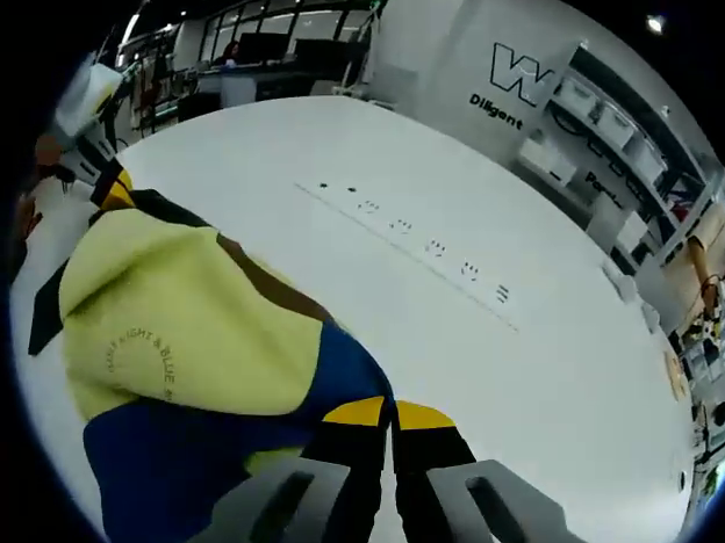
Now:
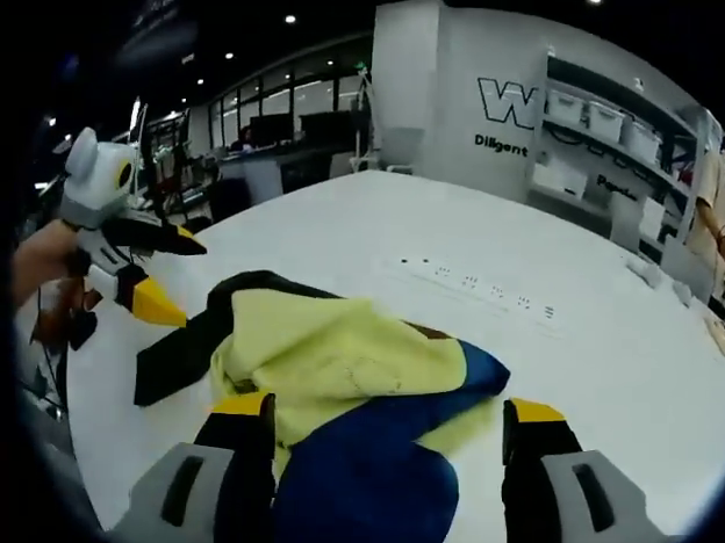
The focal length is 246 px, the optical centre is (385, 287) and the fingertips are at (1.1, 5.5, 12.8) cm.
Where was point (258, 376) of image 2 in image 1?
[67, 327]
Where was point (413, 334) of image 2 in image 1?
[250, 300]
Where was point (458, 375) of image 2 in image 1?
[294, 387]
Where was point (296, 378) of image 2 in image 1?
[82, 340]
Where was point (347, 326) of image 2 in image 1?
[164, 271]
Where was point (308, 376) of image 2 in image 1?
[86, 340]
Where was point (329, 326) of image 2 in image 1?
[132, 267]
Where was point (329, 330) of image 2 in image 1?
[135, 273]
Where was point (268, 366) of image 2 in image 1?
[79, 314]
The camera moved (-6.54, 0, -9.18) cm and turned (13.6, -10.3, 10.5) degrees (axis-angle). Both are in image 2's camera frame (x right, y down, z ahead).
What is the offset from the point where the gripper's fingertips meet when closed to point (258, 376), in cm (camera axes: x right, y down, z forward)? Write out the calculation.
Match in image 1: (67, 327)
Lens distortion: too large to triangulate
Estimated depth ≈ 14.3 cm
Right of the camera ≈ -8.7 cm
Down from the camera ≈ 6.1 cm
Offset = (right, down, depth) − fingertips = (-8.7, 6.1, 14.3) − (1.1, 5.5, 12.8) = (-9.8, 0.6, 1.5) cm
Between the fingers? no
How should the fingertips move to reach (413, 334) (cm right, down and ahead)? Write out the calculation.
Match in image 1: (250, 300)
Lens distortion: too large to triangulate
Estimated depth ≈ 19.4 cm
Right of the camera = (x − centre x) × depth ÷ focal length = (413 − 385) × 19.4 ÷ 246 = 2.2 cm
Down from the camera = (y − centre y) × depth ÷ focal length = (334 − 287) × 19.4 ÷ 246 = 3.7 cm
Offset = (right, down, depth) − fingertips = (2.2, 3.7, 19.4) − (1.1, 5.5, 12.8) = (1.1, -1.8, 6.6) cm
Between the fingers? no
